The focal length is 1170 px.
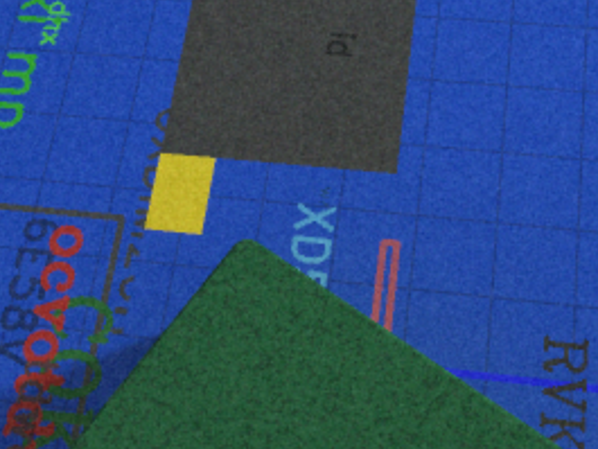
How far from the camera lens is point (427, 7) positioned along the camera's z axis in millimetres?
311

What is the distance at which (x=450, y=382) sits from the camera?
0.765ft

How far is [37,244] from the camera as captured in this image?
11.49 inches

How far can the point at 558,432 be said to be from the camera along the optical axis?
263 millimetres
